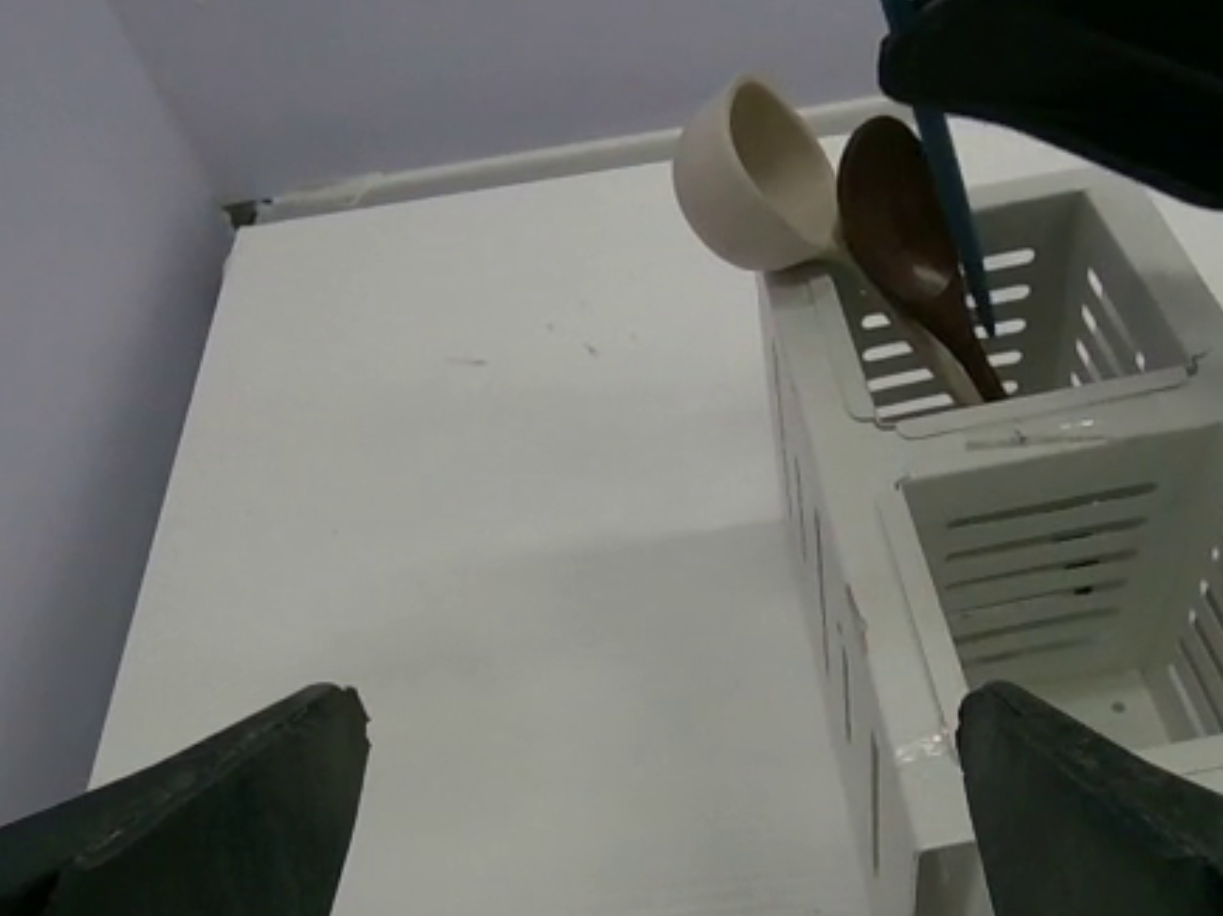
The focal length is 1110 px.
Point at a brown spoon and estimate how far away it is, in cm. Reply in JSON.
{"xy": [894, 224], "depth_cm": 28.2}
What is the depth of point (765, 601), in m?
0.387
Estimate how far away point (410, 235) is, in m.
0.542
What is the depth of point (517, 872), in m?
0.336
